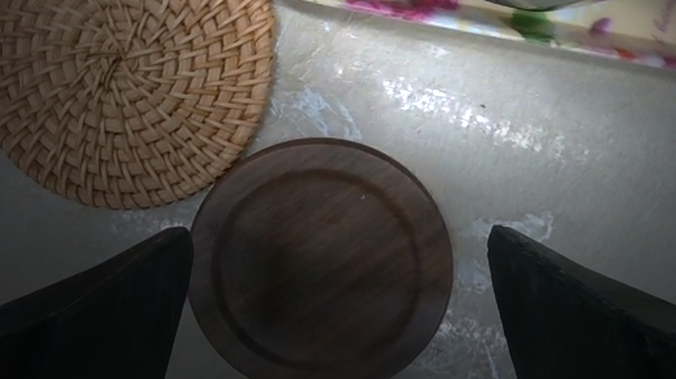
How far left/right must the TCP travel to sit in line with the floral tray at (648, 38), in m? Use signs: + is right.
0.102

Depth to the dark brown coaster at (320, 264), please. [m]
0.173

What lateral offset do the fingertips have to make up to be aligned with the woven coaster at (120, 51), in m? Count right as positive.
-0.070

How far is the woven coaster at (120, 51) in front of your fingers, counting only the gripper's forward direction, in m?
0.053

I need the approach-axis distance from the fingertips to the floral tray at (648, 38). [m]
0.061

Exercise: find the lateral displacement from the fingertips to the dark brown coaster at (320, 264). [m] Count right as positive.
-0.006

